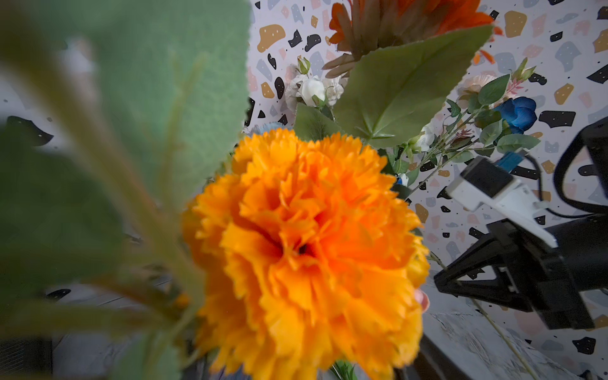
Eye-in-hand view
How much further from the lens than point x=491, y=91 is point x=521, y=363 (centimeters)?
9 cm
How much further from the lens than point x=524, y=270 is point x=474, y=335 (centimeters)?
30 cm
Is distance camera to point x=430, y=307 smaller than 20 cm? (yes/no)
No
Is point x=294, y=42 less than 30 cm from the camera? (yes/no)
No
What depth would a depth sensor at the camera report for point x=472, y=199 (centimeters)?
20 cm
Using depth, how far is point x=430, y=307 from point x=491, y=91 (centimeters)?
47 cm
